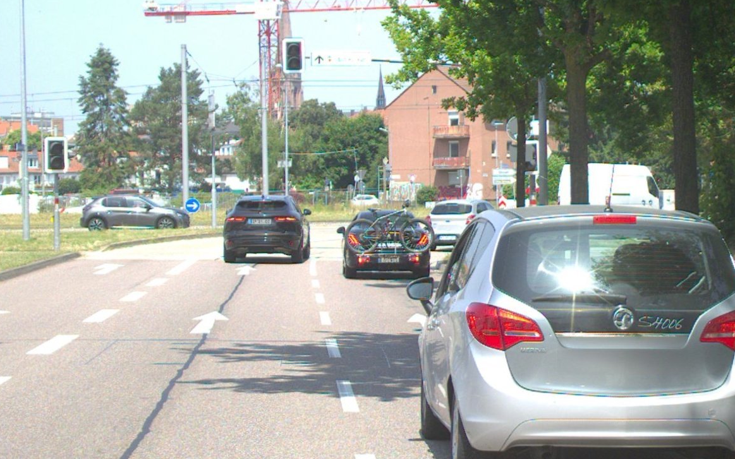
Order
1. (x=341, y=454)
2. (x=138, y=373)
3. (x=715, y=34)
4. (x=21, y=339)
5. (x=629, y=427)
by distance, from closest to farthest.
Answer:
(x=629, y=427)
(x=341, y=454)
(x=138, y=373)
(x=21, y=339)
(x=715, y=34)

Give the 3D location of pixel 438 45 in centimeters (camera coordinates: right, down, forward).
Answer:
(160, -411, 4867)

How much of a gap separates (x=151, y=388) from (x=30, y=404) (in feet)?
5.47

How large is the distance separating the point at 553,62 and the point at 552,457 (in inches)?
1083

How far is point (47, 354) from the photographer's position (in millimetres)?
22325

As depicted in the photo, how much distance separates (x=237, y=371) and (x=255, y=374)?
21 cm

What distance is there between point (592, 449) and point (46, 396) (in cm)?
780

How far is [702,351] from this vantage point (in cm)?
1089

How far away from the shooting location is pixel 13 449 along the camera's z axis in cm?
1387

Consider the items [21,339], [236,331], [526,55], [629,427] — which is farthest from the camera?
[526,55]

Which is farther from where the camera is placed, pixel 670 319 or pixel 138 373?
pixel 138 373

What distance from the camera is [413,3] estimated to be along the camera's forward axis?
45636 mm

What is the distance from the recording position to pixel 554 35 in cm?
3848

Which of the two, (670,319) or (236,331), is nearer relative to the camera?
(670,319)

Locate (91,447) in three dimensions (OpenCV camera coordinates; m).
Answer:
(-1.78, 1.40, 14.04)

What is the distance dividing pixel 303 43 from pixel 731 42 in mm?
33004

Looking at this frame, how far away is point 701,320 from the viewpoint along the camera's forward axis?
35.6ft

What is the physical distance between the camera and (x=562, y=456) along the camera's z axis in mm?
10790

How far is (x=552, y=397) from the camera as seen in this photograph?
1089 cm

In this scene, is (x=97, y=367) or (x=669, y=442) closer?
(x=669, y=442)

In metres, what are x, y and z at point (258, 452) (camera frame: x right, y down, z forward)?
(-0.69, 1.41, 13.84)

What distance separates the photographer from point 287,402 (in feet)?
56.9

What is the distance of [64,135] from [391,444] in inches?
1816
